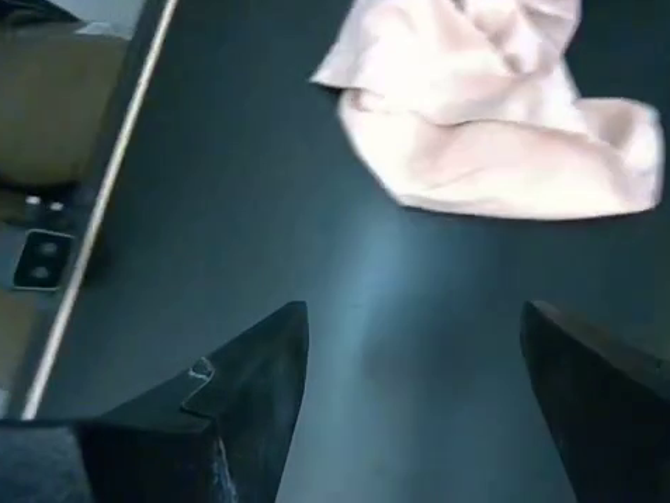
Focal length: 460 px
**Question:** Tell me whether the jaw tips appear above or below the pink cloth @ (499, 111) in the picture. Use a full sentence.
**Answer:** In the picture, the jaw tips are below the pink cloth @ (499, 111).

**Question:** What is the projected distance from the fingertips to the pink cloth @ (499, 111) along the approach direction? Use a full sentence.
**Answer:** Along the gripper's pointing direction, the pink cloth lies ahead of the fingertips by 17.3 cm.

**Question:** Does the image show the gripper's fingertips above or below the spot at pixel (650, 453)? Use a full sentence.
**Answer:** In the image, the gripper's fingertips are above the spot at pixel (650, 453).

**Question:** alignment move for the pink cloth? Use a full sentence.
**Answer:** The in-plane displacement between the gripper axis and the pink cloth amounts to 5.6 cm right and 3.8 cm up.

